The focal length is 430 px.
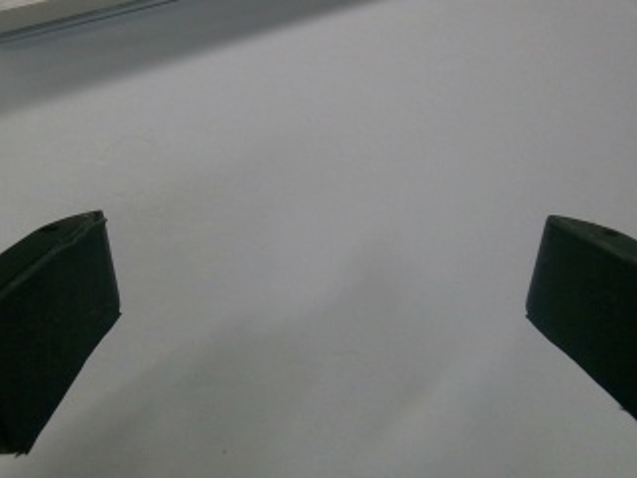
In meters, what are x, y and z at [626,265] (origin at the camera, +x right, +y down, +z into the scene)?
(0.050, 0.004, 0.073)

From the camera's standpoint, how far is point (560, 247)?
8.6 cm

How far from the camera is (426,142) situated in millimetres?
205

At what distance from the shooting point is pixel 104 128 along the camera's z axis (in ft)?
0.55

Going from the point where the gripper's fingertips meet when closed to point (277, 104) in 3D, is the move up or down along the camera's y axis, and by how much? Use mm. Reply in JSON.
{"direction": "up", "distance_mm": 64}

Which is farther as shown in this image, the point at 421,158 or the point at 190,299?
the point at 421,158

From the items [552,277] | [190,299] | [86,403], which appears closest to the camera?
[552,277]

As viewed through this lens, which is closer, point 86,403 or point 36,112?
point 86,403

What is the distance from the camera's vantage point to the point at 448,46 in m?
0.26

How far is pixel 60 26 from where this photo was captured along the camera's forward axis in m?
0.19

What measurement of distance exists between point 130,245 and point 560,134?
8.45 inches

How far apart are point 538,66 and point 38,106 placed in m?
0.27

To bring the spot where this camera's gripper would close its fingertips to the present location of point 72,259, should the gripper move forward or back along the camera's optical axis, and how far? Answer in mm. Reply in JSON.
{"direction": "back", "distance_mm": 36}

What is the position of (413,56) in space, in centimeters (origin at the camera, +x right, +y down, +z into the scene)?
(5.2, -10.1, 24.2)

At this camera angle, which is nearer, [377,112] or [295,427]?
[295,427]

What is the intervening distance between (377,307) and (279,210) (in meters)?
0.05

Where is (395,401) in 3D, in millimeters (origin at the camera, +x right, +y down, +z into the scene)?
(23, 50, 133)

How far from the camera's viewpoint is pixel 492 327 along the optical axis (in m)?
0.16

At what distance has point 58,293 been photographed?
7.2 centimetres

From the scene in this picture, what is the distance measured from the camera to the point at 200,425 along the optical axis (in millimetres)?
117

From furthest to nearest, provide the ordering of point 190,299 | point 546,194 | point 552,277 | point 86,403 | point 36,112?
1. point 546,194
2. point 36,112
3. point 190,299
4. point 86,403
5. point 552,277

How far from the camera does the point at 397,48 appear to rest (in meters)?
0.24

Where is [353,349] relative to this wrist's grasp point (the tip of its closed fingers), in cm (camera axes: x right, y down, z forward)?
(0.8, 3.4, 2.8)

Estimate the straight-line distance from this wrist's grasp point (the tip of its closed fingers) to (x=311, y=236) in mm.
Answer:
50

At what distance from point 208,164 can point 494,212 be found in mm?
122

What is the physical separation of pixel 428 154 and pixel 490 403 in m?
0.11

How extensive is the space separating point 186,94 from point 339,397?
0.14 metres
